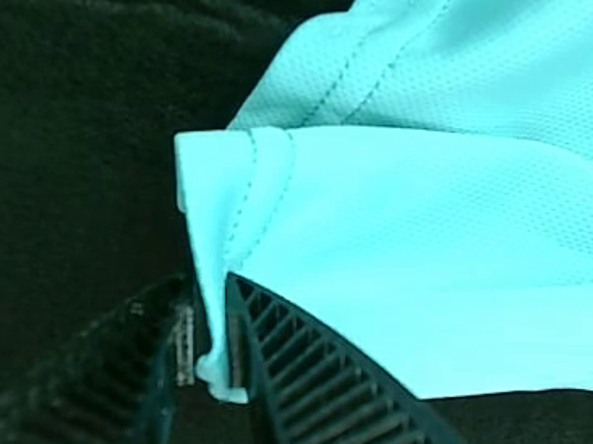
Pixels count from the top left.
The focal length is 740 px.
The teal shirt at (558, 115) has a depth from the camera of 16 cm.
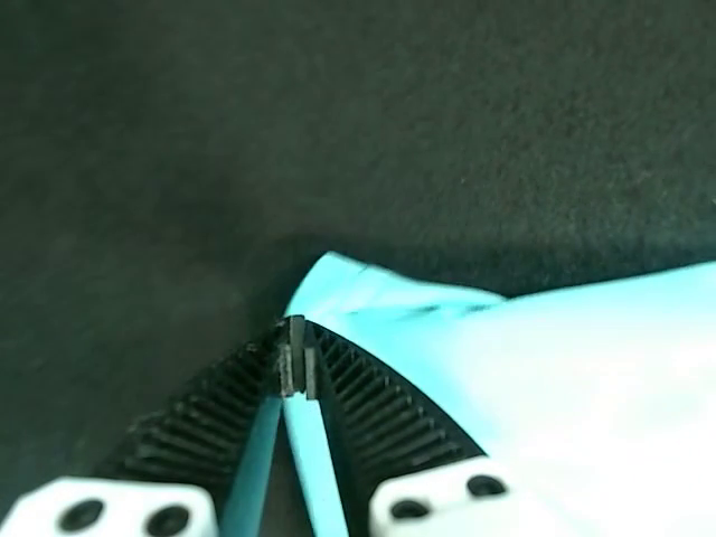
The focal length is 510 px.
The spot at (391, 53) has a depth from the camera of 15 cm.
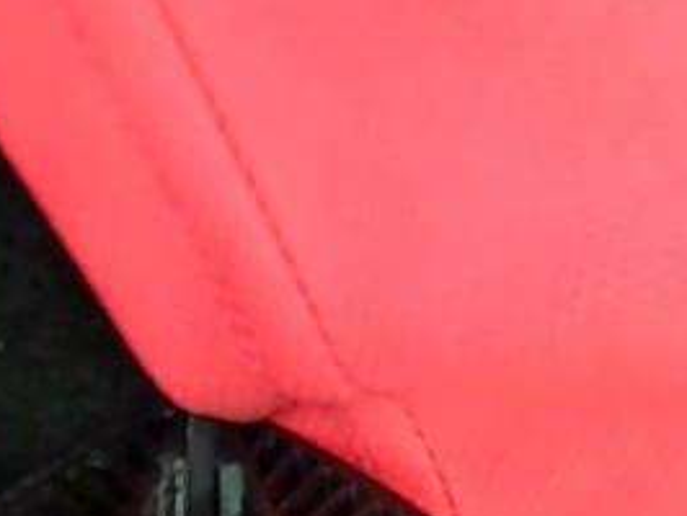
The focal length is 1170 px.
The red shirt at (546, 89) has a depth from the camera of 11 cm.
